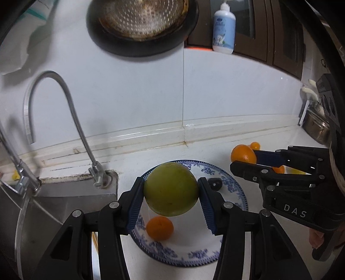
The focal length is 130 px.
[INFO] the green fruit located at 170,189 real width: 44 millimetres.
